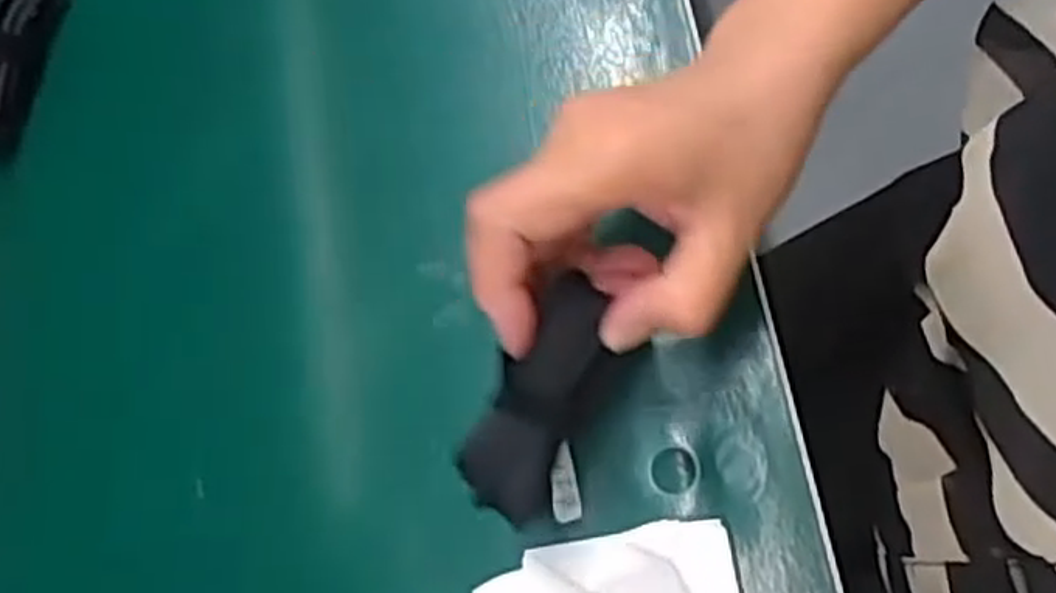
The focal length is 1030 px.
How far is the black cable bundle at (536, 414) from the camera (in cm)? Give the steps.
Endpoints: (599, 290), (491, 511)
Real span: about 7.5 cm
Span in pixels = sqrt((599 - 491)^2 + (511 - 290)^2) = 246 px
Depth = focal length * real span / span in pixels = 1030 * 7.5 / 246 = 31.4 cm
